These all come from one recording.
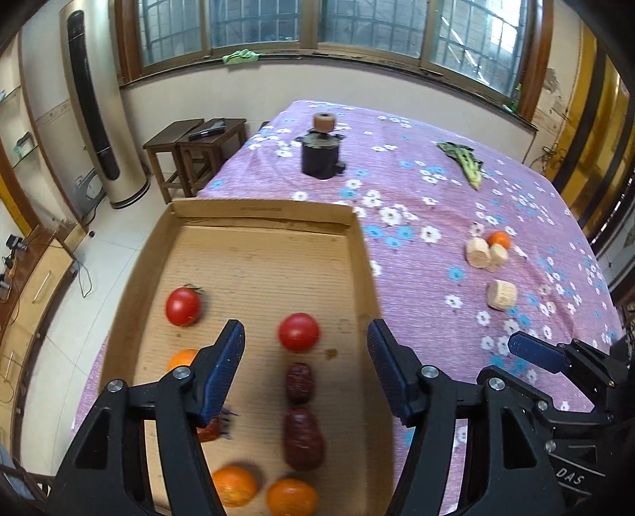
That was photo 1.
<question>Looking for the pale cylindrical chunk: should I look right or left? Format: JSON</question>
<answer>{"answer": "right"}</answer>
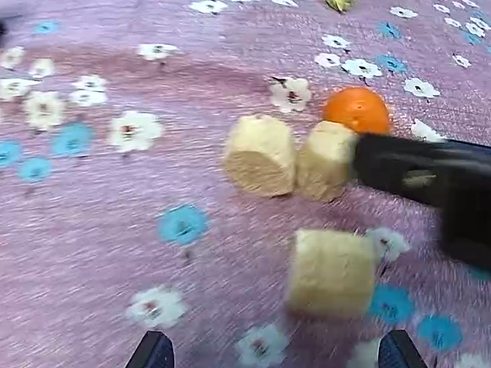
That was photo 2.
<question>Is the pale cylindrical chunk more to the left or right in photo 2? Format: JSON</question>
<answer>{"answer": "right"}</answer>
